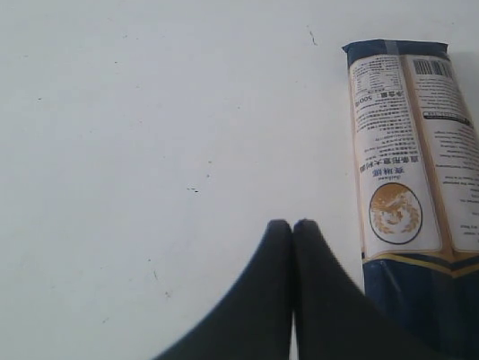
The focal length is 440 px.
Q1. Side offset from my fingertips to the packet @ (422, 172) (m)? Return JSON. Count right as positive.
A1. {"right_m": 0.085}

Q2. How much further along its pointing direction must the tool tip go to reach the level of the packet @ (422, 172) (m)? Return JSON.
A2. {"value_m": 0.156}

